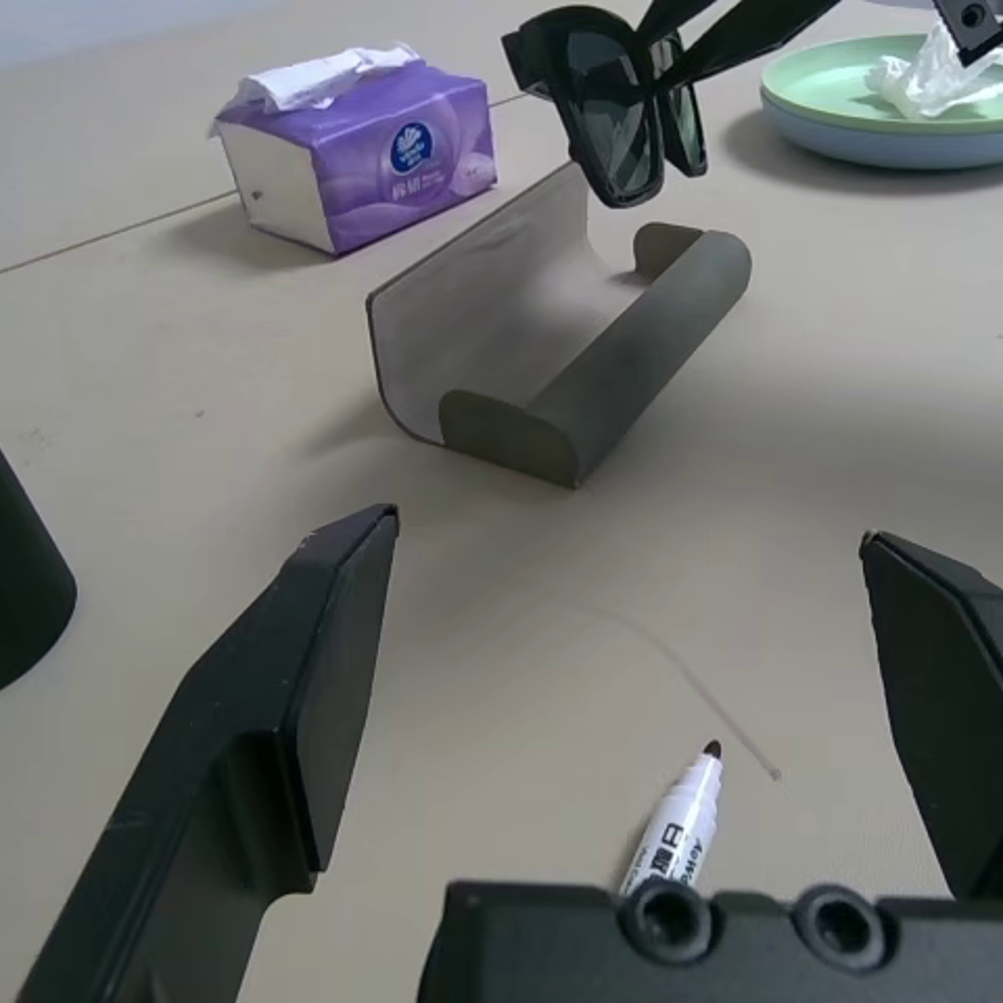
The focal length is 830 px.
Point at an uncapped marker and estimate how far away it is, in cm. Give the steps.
Position in the image: (667, 838)
Edges: (655, 813), (713, 838)
Apparent span = sqrt((713 - 655)^2 + (838 - 813)^2) = 63 px
Actual span ≈ 1.4 cm
Depth = focal length * actual span / apparent span = 830 * 1.4 / 63 = 18.4 cm
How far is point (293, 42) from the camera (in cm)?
85.4
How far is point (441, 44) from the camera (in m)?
0.800
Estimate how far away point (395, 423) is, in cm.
32.0
